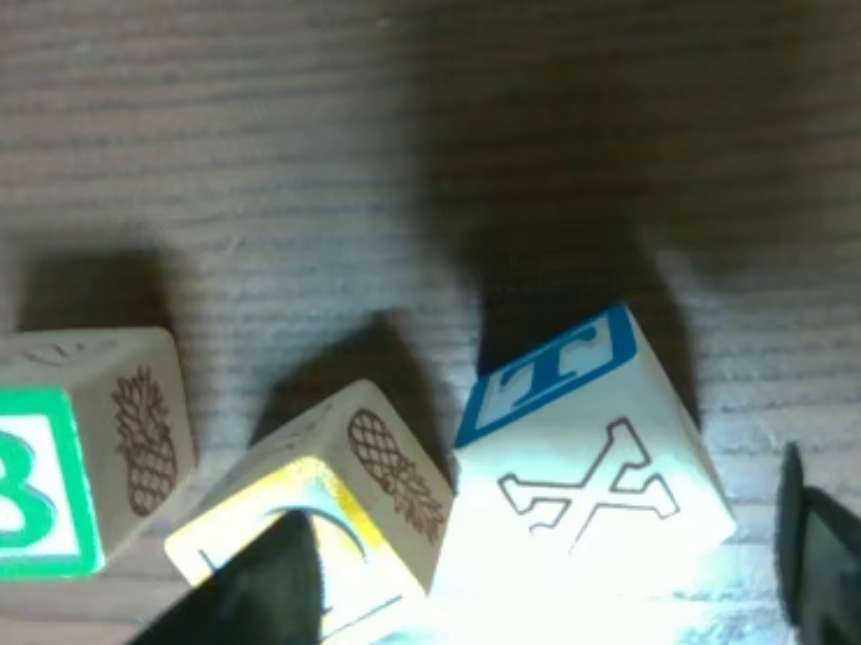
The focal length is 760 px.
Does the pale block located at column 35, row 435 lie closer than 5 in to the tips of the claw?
Yes
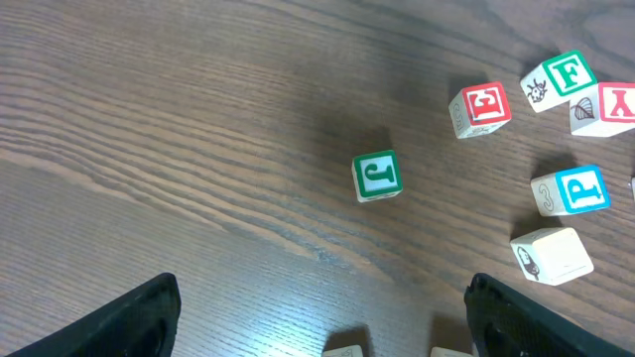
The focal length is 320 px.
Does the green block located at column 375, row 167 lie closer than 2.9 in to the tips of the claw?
No
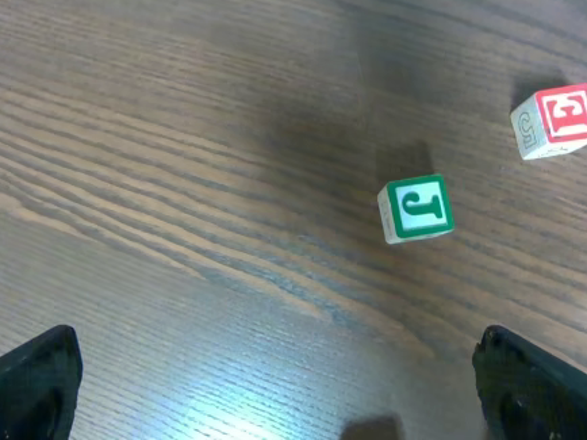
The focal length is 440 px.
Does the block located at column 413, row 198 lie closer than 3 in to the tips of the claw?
No
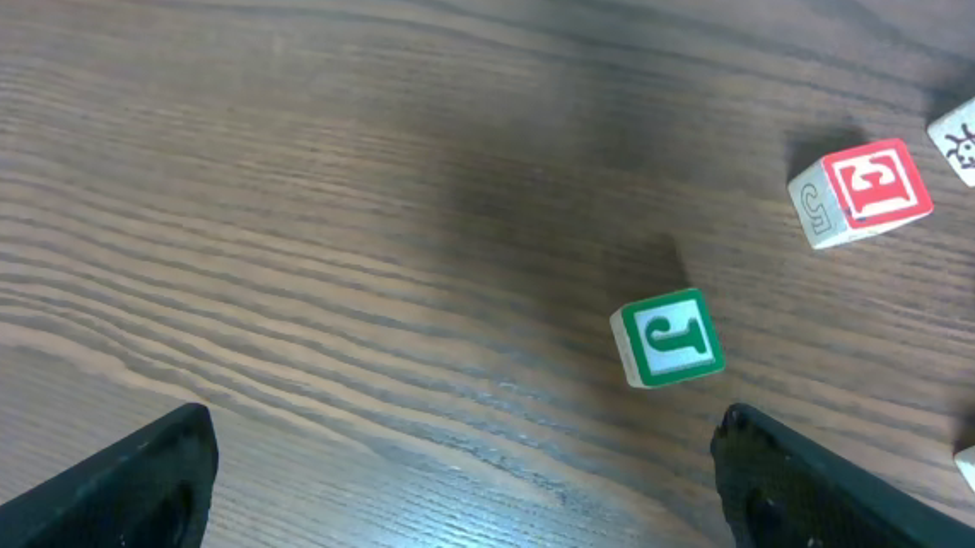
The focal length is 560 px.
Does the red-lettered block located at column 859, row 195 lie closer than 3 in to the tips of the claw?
No
